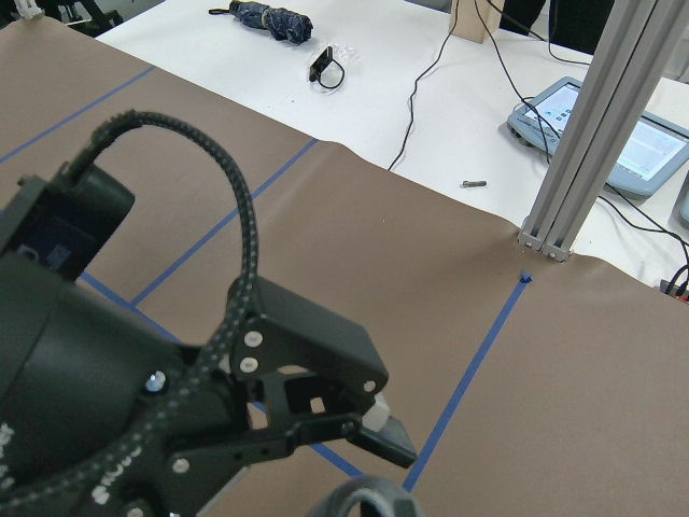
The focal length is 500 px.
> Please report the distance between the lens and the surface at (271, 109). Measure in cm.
Somewhere near 105.5 centimeters.
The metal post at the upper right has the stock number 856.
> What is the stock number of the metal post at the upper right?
The metal post's stock number is 856.
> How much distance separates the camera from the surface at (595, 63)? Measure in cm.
It's roughly 47.0 centimeters from the lens.
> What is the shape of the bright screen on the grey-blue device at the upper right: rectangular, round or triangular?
Rectangular
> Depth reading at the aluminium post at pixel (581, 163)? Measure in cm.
About 54.7 centimeters from the camera.
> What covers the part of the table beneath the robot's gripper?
It is covered with a sheet of brown paper-like material.
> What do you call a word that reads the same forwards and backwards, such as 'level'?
A palindrome
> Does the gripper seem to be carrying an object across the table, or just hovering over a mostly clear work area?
Hovering over a mostly clear area
